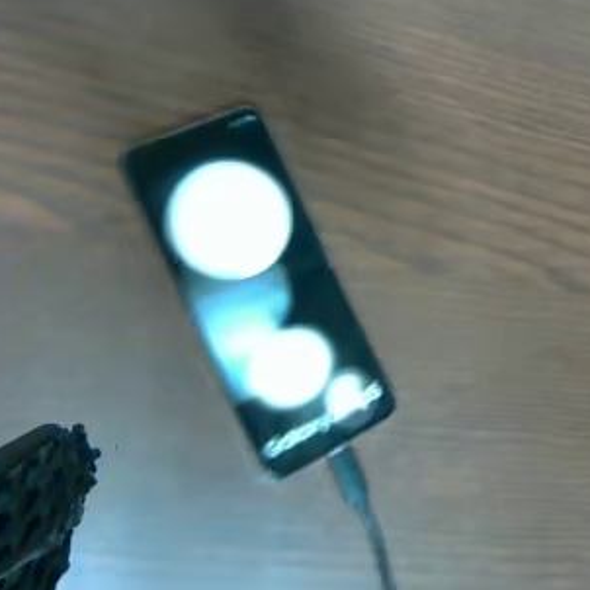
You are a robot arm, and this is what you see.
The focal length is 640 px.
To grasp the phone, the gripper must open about 7 cm.
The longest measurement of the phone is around 16 cm.
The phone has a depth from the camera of 29 cm.
